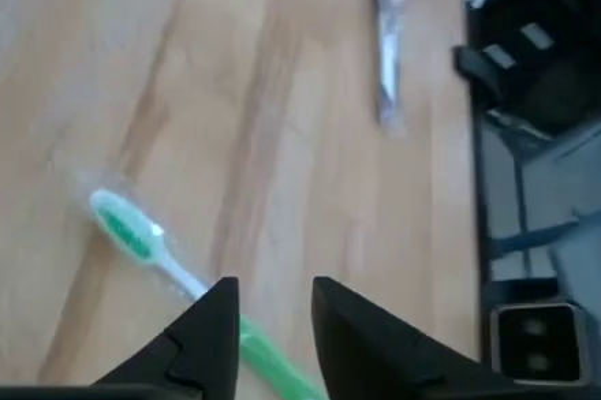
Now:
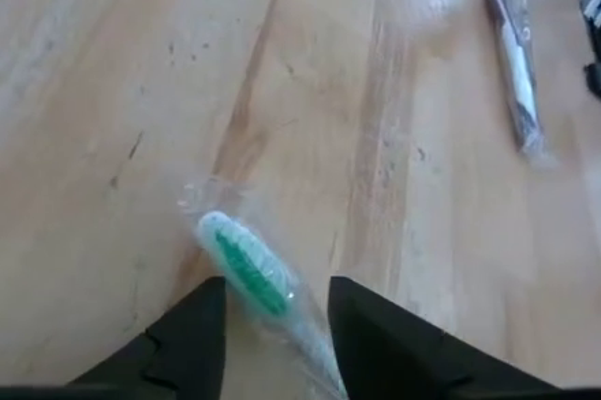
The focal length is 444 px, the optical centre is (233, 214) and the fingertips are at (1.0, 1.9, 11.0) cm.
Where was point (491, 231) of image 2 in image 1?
[343, 185]
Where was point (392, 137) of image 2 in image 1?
[271, 111]
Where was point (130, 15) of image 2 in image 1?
[58, 21]
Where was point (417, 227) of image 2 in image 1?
[282, 182]
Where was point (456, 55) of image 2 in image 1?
[337, 39]
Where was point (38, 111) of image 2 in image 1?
out of view
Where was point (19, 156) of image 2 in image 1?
out of view
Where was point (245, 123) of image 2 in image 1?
[150, 107]
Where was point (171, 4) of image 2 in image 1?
[92, 10]
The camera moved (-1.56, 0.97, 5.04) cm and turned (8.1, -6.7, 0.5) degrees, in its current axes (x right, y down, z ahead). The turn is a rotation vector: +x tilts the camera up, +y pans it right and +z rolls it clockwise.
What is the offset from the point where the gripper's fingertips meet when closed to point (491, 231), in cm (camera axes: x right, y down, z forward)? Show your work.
Match in image 1: (343, 185)
Lens distortion: small
Without the rotation = (343, 185) rotated by (-8.1, 6.7, -0.5) degrees = (400, 247)
Disparity in x = 400 - 491 = -91 px
Pixels from centre = 400 - 233 = 167 px
Depth = (focal length * move right - pixels from centre * move ahead) / disparity = (444 * (-1.56) - 167 * 5.04) / (-91) = (-692.64 - 841.68) / (-91) = -1534.32 / (-91) = 16.9 cm
Right of the camera = (x - centre x) * depth / focal length = (491 - 233) * 16.9 / 444 = 9.8 cm
Down from the camera = (y - centre y) * depth / focal length = (231 - 214) * 16.9 / 444 = 0.6 cm
Offset = (right, down, depth) - fingertips = (9.8, 0.6, 16.9) - (1.0, 1.9, 11.0) = (8.8, -1.3, 5.9) cm
Between the fingers? no
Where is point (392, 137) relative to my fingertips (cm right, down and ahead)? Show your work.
Match in image 1: (271, 111)
Lens distortion: small
Without the rotation = (271, 111) rotated by (-8.1, 6.7, -0.5) degrees = (322, 174)
Disparity in x = 322 - 392 = -70 px
Pixels from centre = 322 - 233 = 89 px
Depth = (focal length * move right - pixels from centre * move ahead) / disparity = (444 * (-1.56) - 89 * 5.04) / (-70) = (-692.64 - 448.56) / (-70) = -1141.2 / (-70) = 16.3 cm
Right of the camera = (x - centre x) * depth / focal length = (392 - 233) * 16.3 / 444 = 5.8 cm
Down from the camera = (y - centre y) * depth / focal length = (137 - 214) * 16.3 / 444 = -2.8 cm
Offset = (right, down, depth) - fingertips = (5.8, -2.8, 16.3) - (1.0, 1.9, 11.0) = (4.8, -4.7, 5.3) cm
Between the fingers? no
